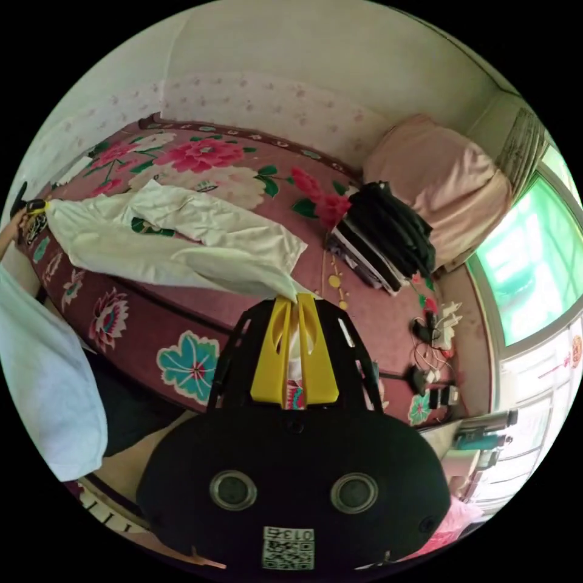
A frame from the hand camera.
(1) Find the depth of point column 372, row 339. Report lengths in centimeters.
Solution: Estimated at 72.2 centimeters.
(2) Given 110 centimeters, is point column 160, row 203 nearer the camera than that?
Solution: yes
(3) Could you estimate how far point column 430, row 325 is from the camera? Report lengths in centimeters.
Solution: 90.8 centimeters or so.
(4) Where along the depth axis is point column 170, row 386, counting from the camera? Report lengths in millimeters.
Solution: The camera is 408 millimeters from point column 170, row 386.
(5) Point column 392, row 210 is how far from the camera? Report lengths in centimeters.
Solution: Approximately 58.1 centimeters.
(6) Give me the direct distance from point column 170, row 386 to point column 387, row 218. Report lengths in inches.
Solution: Around 39.0 inches, point to point.
